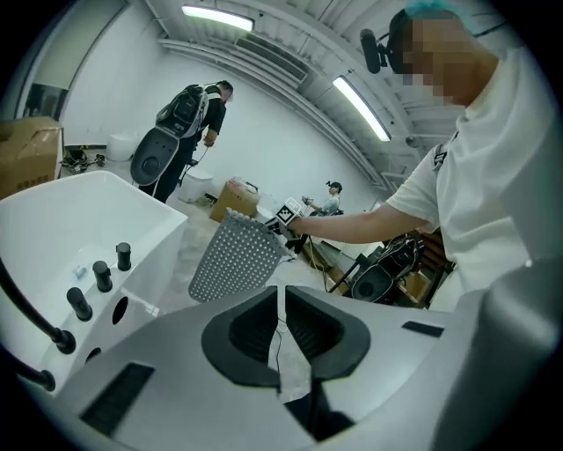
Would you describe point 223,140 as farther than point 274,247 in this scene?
Yes

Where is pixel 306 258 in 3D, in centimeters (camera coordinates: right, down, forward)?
(54.5, 73.6, 277.0)

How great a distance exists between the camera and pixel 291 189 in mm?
2790

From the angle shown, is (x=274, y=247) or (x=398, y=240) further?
(x=398, y=240)

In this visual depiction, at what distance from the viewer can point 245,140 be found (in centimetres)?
223.4

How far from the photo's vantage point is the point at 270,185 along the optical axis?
8.755 feet

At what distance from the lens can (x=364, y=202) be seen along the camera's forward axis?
333.4 centimetres

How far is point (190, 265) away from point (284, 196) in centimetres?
221.3

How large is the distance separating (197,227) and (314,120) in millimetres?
2825

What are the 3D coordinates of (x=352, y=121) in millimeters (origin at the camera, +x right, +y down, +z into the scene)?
(1340, -1927, 1966)

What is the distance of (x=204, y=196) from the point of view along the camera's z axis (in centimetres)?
232.0

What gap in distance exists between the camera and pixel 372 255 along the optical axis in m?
2.05

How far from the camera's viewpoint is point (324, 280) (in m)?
2.29

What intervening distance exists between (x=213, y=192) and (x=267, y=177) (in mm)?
1142

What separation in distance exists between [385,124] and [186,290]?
3218 mm

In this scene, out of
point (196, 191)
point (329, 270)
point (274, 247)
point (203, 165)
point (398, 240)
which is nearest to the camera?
point (274, 247)

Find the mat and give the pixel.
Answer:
(237, 260)

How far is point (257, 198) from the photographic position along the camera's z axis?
2100mm
